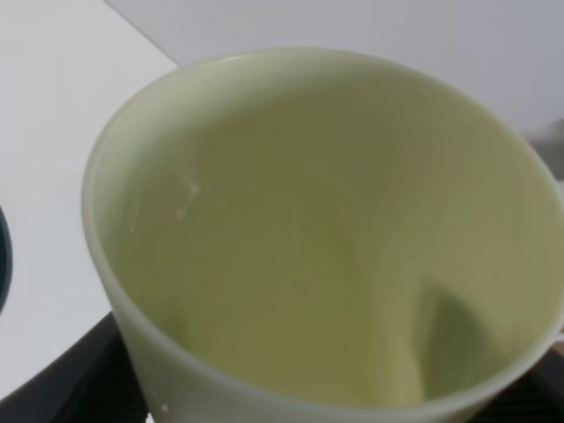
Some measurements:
Of pixel x=458, y=330 and the pale yellow-green tumbler at x=326, y=237, which sits deeper in the scene? -> The pale yellow-green tumbler at x=326, y=237 is further.
Looking at this photo, what's the depth of pixel x=437, y=292? -> Around 12.9 cm.
the depth at pixel x=412, y=248? -> The camera is 13.6 cm from pixel x=412, y=248.
How much distance separates the camera from pixel x=347, y=248? -> About 15.1 cm from the camera.
I want to know how far pixel x=268, y=199 is from the camera. -> About 14.5 cm from the camera.
Any idea how far pixel x=437, y=292 is from the pale yellow-green tumbler at x=326, y=237? -> About 3.6 cm.
